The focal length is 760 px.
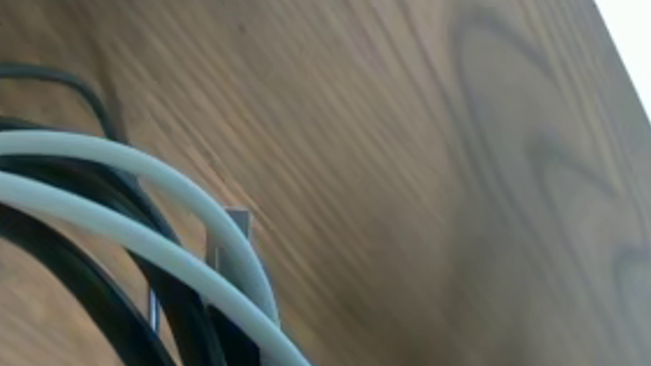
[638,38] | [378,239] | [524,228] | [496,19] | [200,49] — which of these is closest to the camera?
[200,49]

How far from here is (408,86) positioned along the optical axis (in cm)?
38.3

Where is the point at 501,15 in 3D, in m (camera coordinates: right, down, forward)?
(0.094, -0.092, 0.429)

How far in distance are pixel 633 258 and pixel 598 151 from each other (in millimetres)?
97

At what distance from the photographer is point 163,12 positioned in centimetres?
28.5

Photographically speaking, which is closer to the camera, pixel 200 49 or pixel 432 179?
pixel 200 49

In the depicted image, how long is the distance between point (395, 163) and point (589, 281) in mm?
214

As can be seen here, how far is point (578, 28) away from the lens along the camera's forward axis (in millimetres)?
481

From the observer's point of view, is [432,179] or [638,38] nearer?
[432,179]

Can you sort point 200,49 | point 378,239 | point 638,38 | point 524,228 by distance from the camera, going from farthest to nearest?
point 638,38 → point 524,228 → point 378,239 → point 200,49

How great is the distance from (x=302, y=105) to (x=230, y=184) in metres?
0.051

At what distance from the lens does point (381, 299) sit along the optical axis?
1.260 ft

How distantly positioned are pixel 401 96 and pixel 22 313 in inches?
8.27

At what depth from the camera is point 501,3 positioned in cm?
42.8

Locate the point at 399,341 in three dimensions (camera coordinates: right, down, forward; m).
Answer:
(0.037, 0.083, 0.397)

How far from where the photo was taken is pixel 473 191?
427 millimetres

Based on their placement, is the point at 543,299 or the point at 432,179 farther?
the point at 543,299

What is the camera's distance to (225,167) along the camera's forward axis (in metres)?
0.311

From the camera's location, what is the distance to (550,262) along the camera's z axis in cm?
48.9

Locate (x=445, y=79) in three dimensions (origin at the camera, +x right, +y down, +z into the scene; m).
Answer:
(0.061, -0.053, 0.402)

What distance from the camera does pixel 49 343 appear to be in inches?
10.39

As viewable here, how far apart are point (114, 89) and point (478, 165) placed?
0.225 m

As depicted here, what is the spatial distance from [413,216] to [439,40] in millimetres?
91
